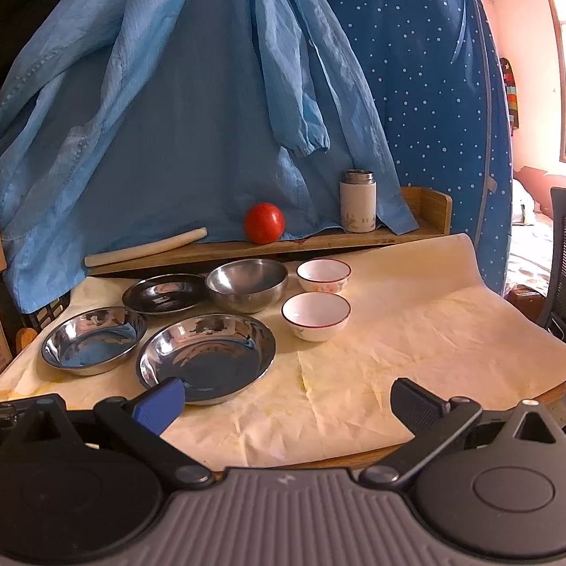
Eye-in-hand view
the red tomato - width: 7.2 centimetres
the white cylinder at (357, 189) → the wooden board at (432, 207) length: 17.1 centimetres
